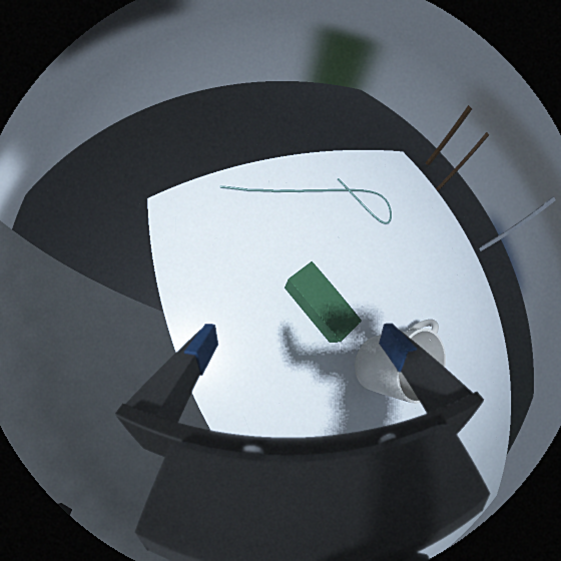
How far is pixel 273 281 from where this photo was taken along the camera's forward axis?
0.878ft

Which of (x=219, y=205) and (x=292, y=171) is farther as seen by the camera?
(x=292, y=171)

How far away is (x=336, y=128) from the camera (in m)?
2.027

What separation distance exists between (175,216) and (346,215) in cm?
29.2

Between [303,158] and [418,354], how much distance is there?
40.9 centimetres

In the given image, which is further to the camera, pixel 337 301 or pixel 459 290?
pixel 459 290

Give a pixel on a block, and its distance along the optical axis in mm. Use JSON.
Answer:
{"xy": [322, 303], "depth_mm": 222}

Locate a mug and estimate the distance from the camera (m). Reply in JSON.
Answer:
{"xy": [383, 371], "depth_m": 0.175}

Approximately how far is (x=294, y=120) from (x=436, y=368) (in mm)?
2875

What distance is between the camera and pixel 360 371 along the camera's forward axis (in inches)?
8.84

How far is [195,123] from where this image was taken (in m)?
1.829

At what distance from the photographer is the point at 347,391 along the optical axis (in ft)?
0.750

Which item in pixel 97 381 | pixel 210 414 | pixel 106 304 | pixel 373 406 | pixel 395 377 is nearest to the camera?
pixel 395 377

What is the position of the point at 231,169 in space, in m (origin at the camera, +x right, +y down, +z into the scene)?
(-0.093, -0.213, 0.329)

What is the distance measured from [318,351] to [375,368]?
7.9cm

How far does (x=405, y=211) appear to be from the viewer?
34.7 cm

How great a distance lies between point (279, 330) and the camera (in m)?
0.248

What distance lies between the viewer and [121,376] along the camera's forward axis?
14.92 inches

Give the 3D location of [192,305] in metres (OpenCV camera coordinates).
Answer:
(-0.118, 0.033, 0.245)
